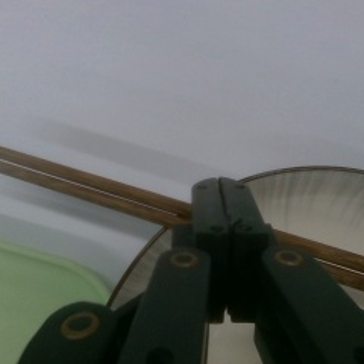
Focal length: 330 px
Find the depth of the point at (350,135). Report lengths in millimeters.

164 mm

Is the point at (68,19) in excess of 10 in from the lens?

no

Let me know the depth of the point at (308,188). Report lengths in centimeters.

14.2 cm

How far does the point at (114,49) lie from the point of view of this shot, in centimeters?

16.7 cm

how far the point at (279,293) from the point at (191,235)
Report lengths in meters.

0.028 m

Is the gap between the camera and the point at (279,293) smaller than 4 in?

yes

